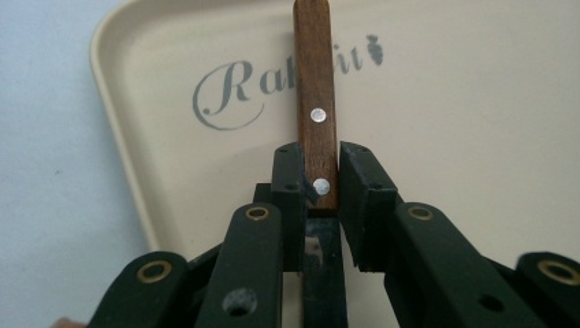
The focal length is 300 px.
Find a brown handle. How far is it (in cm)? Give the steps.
Pixel: (315, 70)
Endpoints: (298, 108), (333, 107)
Apparent size = sqrt((333 - 298)**2 + (108 - 107)**2) = 35 px
Actual size ~ 1.2 cm
Depth = focal length * actual size / apparent size = 300 * 1.2 / 35 = 10.3 cm
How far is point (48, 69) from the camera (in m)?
0.12
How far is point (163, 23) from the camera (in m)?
0.13
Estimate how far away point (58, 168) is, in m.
0.10
